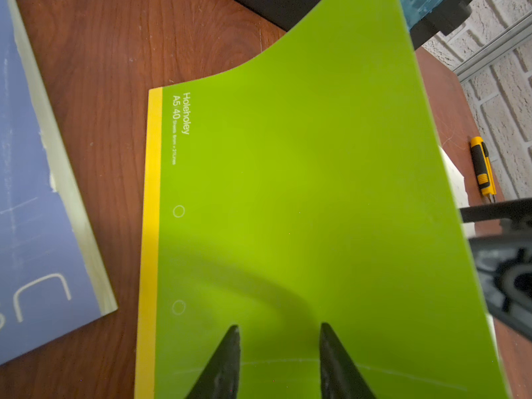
The raised cover at pixel <312, 173> — how much sideways and how much up or down to line up?
right: 0.6 inches and up: 2.0 inches

After going 0.87 inches forward, am I still short of the raised cover at pixel <312, 173>? Answer yes or no.
yes

